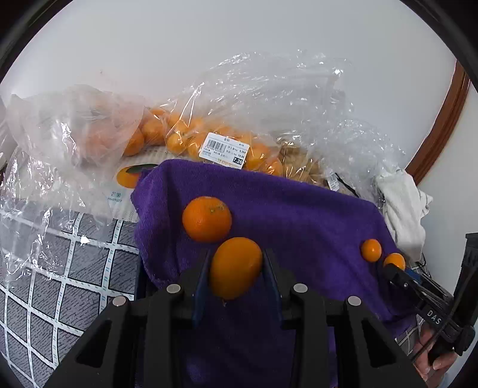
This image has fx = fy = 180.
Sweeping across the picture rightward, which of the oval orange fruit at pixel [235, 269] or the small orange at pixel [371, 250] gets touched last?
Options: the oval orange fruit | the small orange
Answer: the small orange
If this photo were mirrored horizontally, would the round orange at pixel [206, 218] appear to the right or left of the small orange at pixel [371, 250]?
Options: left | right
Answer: right
